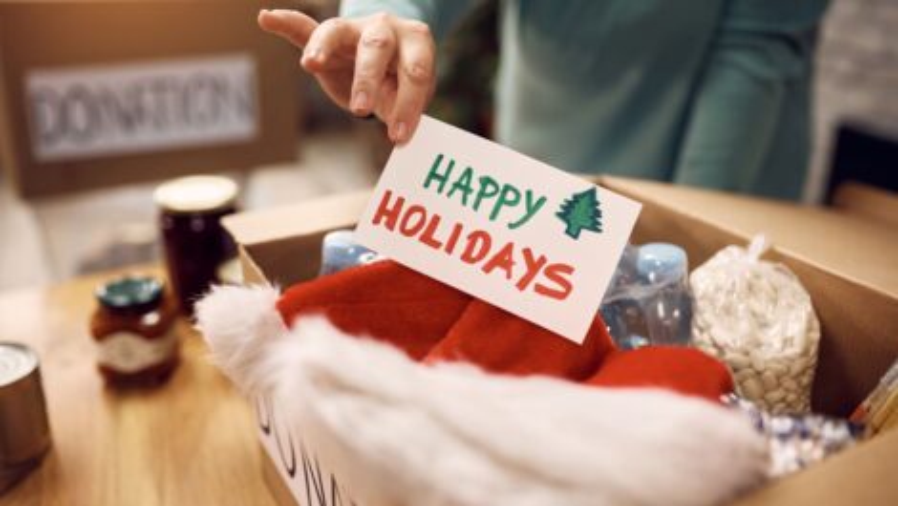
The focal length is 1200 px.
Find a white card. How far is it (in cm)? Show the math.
Position in the image: (499, 226)
Edges: (381, 178), (612, 272)
Apparent span = √((612 − 381)² + (272 − 178)²) = 249 px
True span ≈ 16.2 cm
Depth = focal length × true span ÷ apparent span = 1200 × 16.2 ÷ 249 = 78.1 cm
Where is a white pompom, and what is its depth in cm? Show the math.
Position in the image: (239, 329)
Edges: (237, 287), (245, 390)
Apparent span = √((245 − 237)² + (390 − 287)²) = 103 px
True span ≈ 6.4 cm
Depth = focal length × true span ÷ apparent span = 1200 × 6.4 ÷ 103 = 74.6 cm
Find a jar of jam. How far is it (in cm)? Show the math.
Position in the image: (195, 231)
Edges: (188, 314), (199, 176)
Apparent span = √((199 − 188)² + (314 − 176)²) = 138 px
True span ≈ 13.1 cm
Depth = focal length × true span ÷ apparent span = 1200 × 13.1 ÷ 138 = 113.9 cm
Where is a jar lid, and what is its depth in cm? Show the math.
Position in the image: (195, 193)
Edges: (153, 197), (235, 191)
Apparent span = √((235 − 153)² + (197 − 191)²) = 82 px
True span ≈ 7.9 cm
Depth = focal length × true span ÷ apparent span = 1200 × 7.9 ÷ 82 = 115.6 cm
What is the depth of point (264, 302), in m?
0.737
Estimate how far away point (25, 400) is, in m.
0.907
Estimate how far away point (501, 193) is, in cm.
78.8
